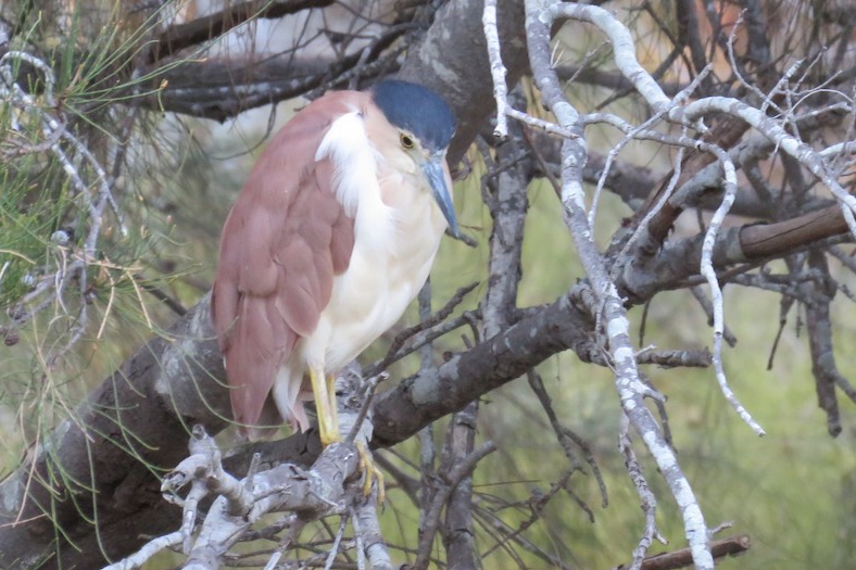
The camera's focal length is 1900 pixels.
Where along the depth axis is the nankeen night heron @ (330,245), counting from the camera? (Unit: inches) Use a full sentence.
Seen from the camera, the nankeen night heron @ (330,245) lies at a depth of 74 in.
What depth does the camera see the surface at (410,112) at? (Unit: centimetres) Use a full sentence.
The camera is separated from the surface at (410,112) by 181 cm.
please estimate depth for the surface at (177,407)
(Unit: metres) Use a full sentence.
Along the camera's viewing axis, the surface at (177,407) is 1.79 m out.
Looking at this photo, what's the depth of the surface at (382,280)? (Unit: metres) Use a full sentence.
The surface at (382,280) is at a depth of 1.90 m.
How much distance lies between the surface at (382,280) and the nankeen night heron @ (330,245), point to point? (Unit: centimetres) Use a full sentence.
The distance from the surface at (382,280) to the nankeen night heron @ (330,245) is 6 cm.
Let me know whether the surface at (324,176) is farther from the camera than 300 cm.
No.
